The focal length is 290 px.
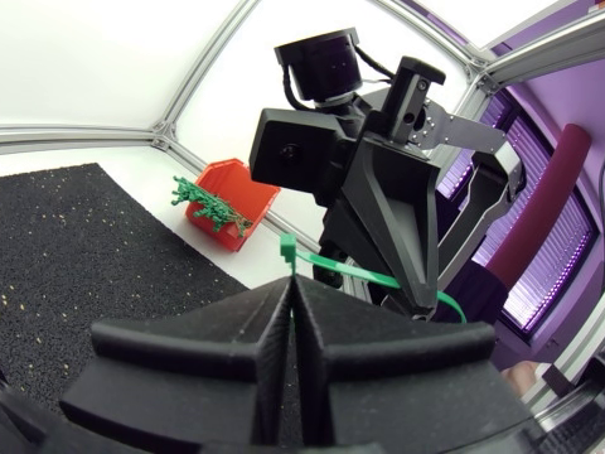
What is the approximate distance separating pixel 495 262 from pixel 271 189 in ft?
7.34

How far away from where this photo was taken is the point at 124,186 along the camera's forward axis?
0.48 meters

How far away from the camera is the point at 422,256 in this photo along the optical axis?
0.12 metres

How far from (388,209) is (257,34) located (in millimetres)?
826

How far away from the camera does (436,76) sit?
122 millimetres

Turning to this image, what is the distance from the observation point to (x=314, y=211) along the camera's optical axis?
83.1 cm

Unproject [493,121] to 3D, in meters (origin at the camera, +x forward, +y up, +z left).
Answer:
(2.143, 0.956, -1.832)

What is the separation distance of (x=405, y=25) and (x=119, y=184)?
856 millimetres

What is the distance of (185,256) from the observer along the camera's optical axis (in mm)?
426

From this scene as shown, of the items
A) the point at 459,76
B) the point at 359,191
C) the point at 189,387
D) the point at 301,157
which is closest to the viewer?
the point at 189,387

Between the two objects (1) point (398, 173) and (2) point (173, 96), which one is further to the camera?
(2) point (173, 96)

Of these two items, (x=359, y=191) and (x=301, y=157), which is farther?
(x=301, y=157)

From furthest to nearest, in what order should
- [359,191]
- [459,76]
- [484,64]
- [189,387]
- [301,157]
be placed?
[459,76], [484,64], [301,157], [359,191], [189,387]

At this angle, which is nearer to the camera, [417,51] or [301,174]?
[301,174]

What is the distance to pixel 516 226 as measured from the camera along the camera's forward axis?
2.04 metres

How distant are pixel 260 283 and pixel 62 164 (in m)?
0.44

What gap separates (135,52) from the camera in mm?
471

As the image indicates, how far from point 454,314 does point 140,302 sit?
1.03 m

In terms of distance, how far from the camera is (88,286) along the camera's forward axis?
0.810ft

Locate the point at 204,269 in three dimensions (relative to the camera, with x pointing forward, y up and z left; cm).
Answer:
(43.3, -6.9, 15.4)

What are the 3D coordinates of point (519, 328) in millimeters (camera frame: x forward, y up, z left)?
(2633, -1315, -2697)

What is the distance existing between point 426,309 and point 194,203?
488mm

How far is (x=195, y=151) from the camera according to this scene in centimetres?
81.4
